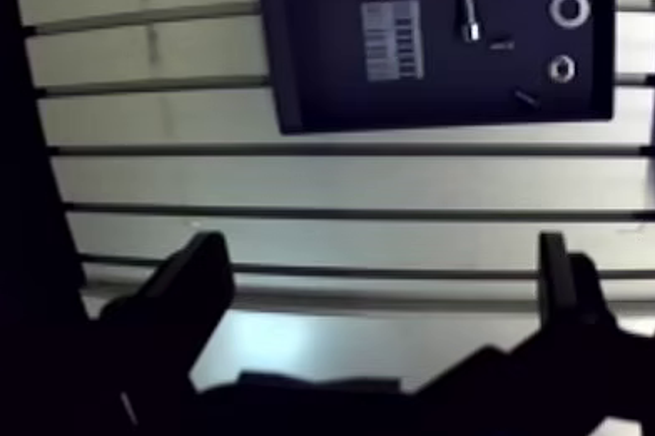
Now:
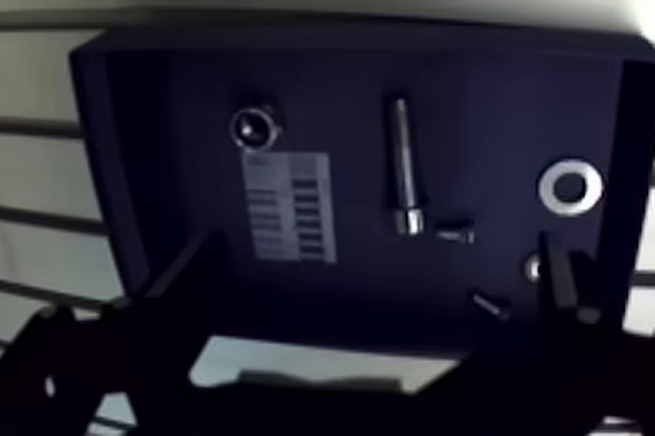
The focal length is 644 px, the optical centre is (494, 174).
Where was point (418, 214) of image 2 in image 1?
[477, 27]
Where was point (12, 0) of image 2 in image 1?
out of view
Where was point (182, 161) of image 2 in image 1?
[320, 16]
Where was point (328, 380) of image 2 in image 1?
[415, 183]
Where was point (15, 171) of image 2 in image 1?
[185, 46]
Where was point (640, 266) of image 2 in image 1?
[624, 68]
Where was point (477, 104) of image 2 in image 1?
out of view
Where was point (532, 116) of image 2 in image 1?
out of view
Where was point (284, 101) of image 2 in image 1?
out of view
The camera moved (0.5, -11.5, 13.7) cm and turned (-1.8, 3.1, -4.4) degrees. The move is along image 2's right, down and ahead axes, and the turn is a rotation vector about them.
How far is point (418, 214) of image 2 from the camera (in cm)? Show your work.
In image 1: (477, 27)
Lens distortion: small
With the camera's turn undone = (477, 27) rotated by (1.8, -3.1, 4.4) degrees = (454, 3)
Shift in y = 3 - 214 = -211 px
Pixels from centre = 3 - 174 = -171 px
Depth = (focal length * move down - pixels from centre * move ahead) / shift = (644 * (-11.5) - (-171) * 13.7) / (-211) = (-7406 - (-2342.7)) / (-211) = -5063.3 / (-211) = 24.0 cm
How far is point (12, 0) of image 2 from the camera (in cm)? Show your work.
In image 1: out of view, so can't triangulate
Estimated depth ~ 20.7 cm
